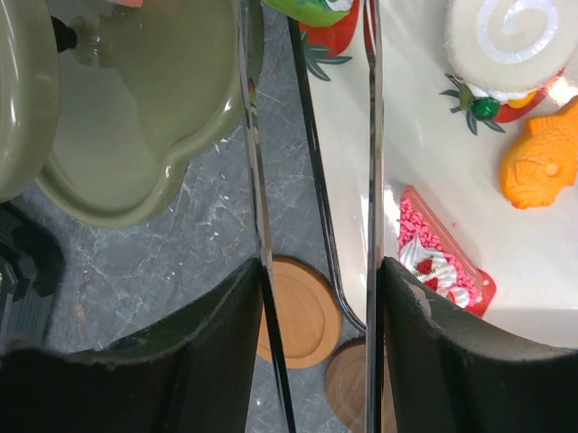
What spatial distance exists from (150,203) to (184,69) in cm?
10.2

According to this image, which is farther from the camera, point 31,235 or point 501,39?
point 31,235

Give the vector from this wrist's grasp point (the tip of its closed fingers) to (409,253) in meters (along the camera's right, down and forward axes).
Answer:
(0.054, 0.001, 0.059)

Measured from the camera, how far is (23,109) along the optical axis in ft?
0.506

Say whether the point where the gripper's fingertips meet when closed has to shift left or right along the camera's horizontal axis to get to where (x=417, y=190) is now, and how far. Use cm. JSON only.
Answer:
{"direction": "right", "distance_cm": 6.6}

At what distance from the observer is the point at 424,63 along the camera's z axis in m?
0.212

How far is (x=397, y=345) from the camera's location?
0.106 metres

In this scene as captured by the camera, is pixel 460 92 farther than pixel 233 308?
Yes

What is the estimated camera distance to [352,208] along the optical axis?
24.9 cm

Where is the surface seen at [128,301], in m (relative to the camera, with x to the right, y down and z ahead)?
(-0.144, 0.077, 0.367)

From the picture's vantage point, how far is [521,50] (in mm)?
163

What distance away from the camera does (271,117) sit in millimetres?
262

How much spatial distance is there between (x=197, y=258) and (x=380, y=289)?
0.705 feet

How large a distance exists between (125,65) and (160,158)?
70 mm

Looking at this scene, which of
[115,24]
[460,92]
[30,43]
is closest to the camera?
[30,43]

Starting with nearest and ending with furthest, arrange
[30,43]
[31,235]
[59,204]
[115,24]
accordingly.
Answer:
[30,43]
[115,24]
[59,204]
[31,235]

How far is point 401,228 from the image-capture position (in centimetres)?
21.1

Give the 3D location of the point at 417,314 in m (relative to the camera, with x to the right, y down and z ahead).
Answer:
(0.030, 0.023, 0.087)

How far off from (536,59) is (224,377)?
0.585ft

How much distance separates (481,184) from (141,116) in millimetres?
242

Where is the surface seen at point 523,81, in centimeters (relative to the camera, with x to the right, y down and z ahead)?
(10.7, -6.2, 16.8)

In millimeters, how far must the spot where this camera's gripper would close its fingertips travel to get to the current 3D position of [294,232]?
129

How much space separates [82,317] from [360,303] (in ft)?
0.950

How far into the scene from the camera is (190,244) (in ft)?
1.048

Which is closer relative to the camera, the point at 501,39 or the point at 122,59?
the point at 501,39

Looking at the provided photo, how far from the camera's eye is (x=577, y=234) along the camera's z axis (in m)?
0.200

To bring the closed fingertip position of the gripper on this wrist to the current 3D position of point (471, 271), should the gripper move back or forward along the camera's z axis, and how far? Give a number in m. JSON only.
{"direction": "forward", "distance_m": 0.063}
